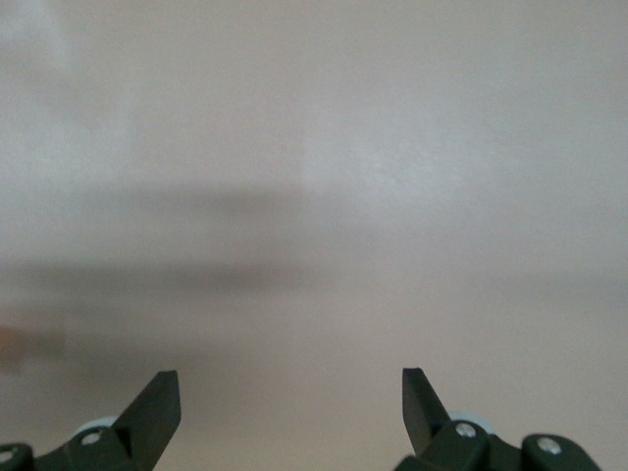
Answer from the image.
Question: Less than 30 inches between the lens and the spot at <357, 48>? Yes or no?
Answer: Yes.

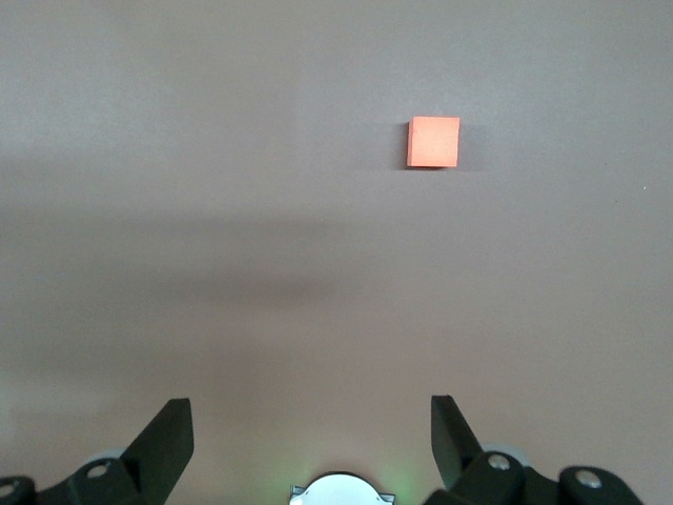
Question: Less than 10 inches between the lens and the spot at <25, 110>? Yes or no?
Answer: No.

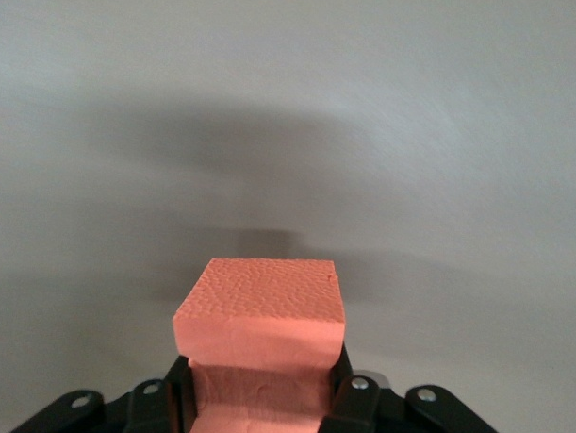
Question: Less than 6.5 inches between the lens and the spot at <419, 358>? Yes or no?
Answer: No.

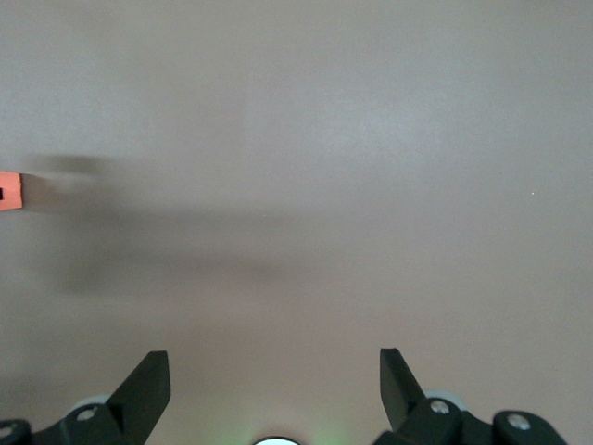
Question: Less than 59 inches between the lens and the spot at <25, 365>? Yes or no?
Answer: Yes.

